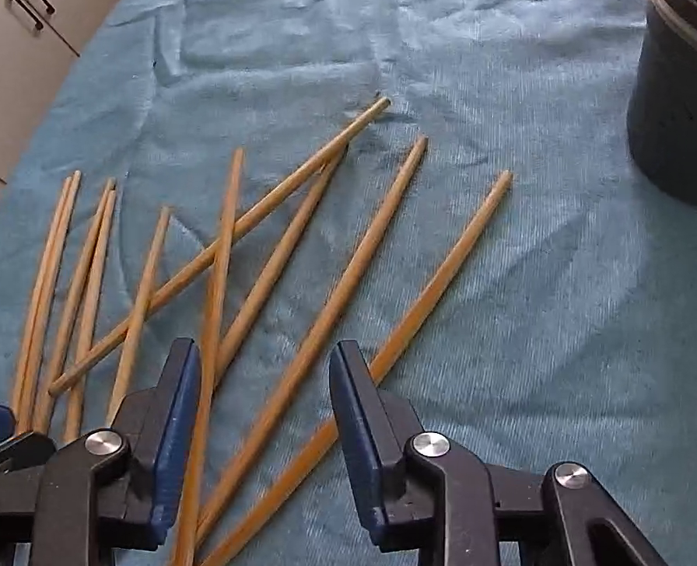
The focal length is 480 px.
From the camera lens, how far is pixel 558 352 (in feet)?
0.578

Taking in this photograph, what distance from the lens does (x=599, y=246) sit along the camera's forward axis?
0.611ft

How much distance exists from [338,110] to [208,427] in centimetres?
17.5

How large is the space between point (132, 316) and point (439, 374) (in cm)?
14.8

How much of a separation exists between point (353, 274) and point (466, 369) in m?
0.063

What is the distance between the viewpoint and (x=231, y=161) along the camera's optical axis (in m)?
0.254

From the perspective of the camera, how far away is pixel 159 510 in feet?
0.218

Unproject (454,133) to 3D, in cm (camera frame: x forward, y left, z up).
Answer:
(22.4, -5.4, 7.2)

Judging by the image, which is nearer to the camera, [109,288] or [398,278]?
[398,278]

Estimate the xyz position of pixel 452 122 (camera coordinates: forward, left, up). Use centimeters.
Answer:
(22.7, -5.4, 7.8)

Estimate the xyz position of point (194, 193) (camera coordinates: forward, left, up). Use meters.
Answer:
(0.252, 0.085, 0.050)

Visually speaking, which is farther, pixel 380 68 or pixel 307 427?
pixel 380 68

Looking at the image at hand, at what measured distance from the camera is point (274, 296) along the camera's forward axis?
217mm

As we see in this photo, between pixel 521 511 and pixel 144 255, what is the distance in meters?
0.231

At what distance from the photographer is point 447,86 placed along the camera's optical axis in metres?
0.235

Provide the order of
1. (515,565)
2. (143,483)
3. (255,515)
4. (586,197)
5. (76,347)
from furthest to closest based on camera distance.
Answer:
(76,347) → (586,197) → (255,515) → (515,565) → (143,483)

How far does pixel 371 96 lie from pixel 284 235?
9.1 centimetres

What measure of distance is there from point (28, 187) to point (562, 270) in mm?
360

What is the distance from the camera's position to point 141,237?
0.251 metres

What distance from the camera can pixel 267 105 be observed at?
264 millimetres

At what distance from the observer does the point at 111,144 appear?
29.2cm

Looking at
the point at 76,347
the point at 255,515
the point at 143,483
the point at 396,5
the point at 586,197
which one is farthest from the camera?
the point at 396,5

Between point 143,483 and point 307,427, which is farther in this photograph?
point 307,427
